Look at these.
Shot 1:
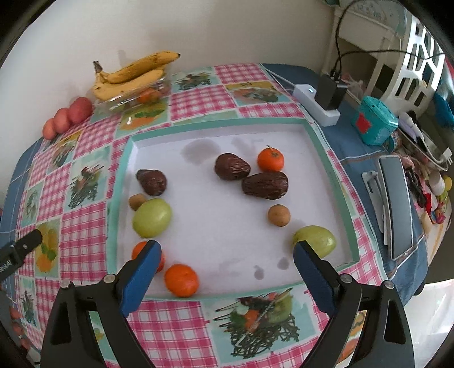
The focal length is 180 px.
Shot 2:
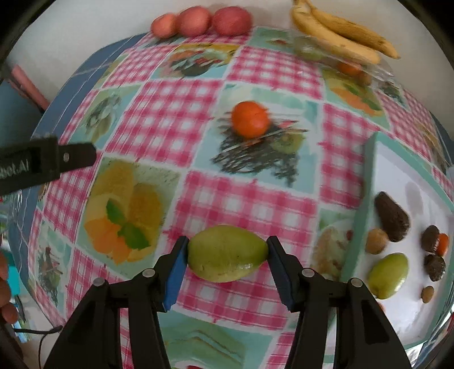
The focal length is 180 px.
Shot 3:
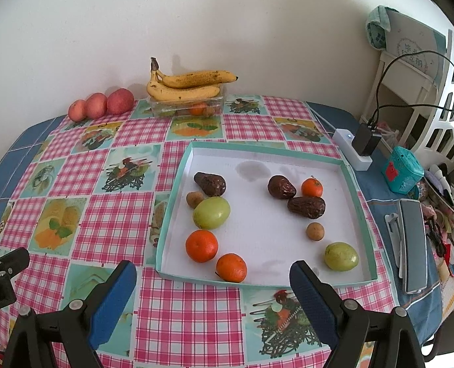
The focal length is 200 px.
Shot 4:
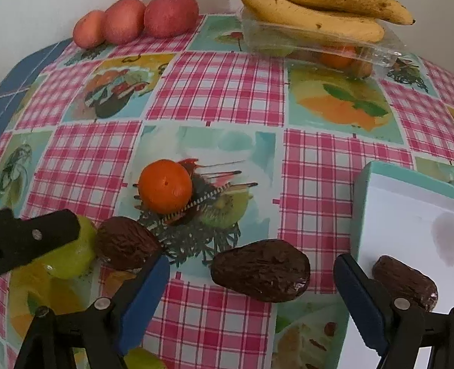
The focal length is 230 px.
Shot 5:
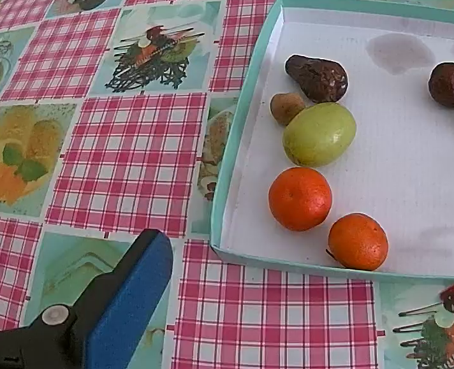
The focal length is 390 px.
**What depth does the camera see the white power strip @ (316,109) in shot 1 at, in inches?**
10.9

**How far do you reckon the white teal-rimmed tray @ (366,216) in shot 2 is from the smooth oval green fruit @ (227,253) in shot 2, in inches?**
4.6

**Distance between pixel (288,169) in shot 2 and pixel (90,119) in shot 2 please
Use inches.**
11.6

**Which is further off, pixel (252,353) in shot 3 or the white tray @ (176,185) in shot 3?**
white tray @ (176,185) in shot 3

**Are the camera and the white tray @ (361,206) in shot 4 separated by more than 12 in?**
no

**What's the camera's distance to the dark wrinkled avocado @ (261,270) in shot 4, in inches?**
4.4

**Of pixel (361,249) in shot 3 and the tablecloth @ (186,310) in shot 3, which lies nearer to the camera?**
tablecloth @ (186,310) in shot 3

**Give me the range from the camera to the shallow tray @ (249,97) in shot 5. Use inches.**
11.0

